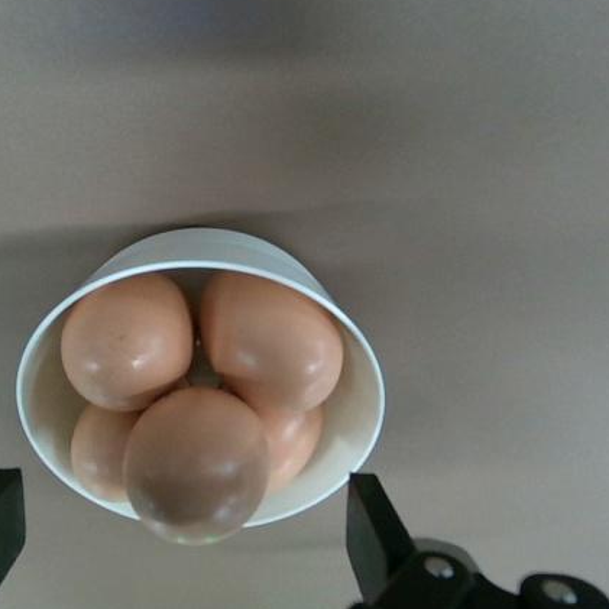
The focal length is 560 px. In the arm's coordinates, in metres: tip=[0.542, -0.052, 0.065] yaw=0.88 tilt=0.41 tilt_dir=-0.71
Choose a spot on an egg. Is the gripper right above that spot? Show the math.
Egg: at (126, 337)
Going straight down, the gripper lands at: (190, 485)
Offset right in the picture ≈ -0.019 m
Offset up in the picture ≈ 0.037 m
Picture right, in the arm's axes = (cos(yaw), sin(yaw)) = (cos(0.88), sin(0.88)) = (0.637, 0.771)
Picture up, in the arm's axes = (-sin(yaw), cos(yaw)) = (-0.771, 0.637)
Move = offset right · picture right + offset up · picture up = -0.019 · (0.637, 0.771) + 0.037 · (-0.771, 0.637) = (-0.041, 0.009) m
Goal = tip + move = (0.542, -0.052) + (-0.041, 0.009) = (0.501, -0.043) m
Length of the move = √((-0.041)² + 0.009²) = 0.042 m
Lined up (within 0.02 m)? 0.042 ≥ 0.02, so no
